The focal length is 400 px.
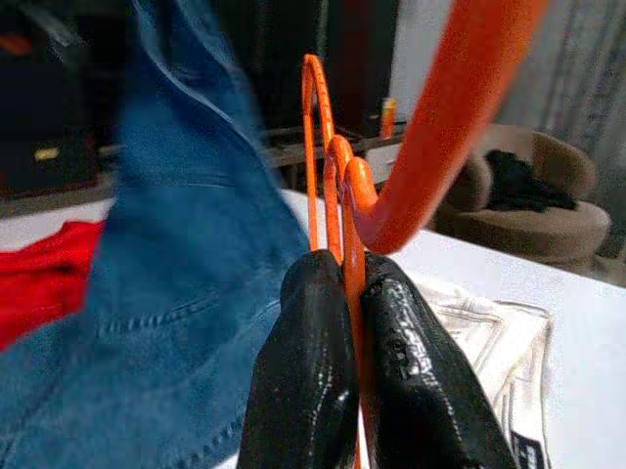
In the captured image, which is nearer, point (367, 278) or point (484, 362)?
point (367, 278)

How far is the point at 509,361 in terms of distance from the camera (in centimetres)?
34.5

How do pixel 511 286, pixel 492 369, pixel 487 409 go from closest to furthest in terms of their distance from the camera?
pixel 487 409 → pixel 492 369 → pixel 511 286

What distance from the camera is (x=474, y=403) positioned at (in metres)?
0.06

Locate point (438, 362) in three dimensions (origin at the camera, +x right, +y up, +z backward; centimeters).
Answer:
(2.0, -2.1, -6.1)

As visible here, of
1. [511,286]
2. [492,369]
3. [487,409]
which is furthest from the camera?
[511,286]

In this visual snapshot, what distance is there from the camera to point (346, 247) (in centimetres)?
8.1

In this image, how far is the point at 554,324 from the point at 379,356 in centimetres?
42.9

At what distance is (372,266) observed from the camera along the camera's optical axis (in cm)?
7.9

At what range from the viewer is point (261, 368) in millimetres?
65

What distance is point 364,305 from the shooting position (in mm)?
75

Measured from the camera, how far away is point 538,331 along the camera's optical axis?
384 mm

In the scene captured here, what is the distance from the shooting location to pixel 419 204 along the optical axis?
0.200ft

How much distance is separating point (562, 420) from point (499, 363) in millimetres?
58

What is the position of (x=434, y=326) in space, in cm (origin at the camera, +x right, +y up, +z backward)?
(2.0, -1.6, -6.6)

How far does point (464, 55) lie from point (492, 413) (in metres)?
0.06

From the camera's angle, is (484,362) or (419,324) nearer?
(419,324)

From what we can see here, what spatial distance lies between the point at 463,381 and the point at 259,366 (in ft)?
0.11

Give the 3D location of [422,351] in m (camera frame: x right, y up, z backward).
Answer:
(0.017, -0.019, -0.062)

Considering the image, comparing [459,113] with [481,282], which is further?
[481,282]

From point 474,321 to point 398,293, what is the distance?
0.35m

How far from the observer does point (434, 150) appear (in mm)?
62
